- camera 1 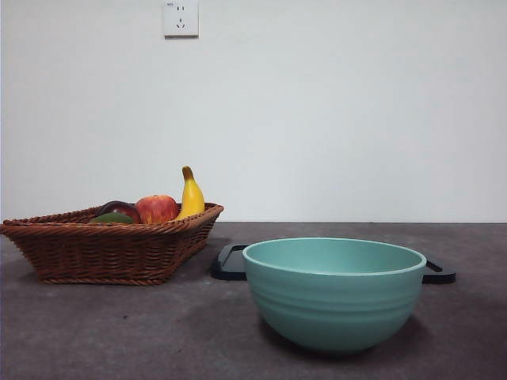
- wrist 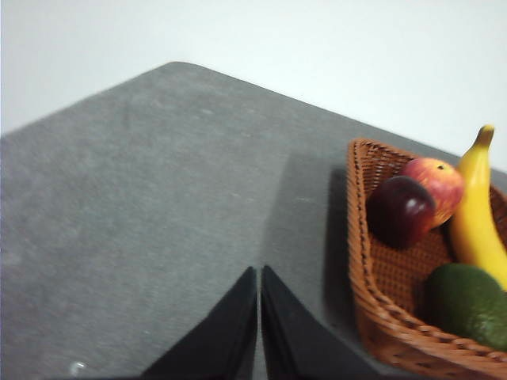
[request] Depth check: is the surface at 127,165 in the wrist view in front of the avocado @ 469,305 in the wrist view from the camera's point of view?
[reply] No.
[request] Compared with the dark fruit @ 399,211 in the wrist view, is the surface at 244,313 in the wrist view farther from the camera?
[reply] No.
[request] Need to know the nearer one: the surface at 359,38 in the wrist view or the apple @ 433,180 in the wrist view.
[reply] The apple @ 433,180 in the wrist view.
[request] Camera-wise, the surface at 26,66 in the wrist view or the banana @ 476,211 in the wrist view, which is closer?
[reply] The banana @ 476,211 in the wrist view.
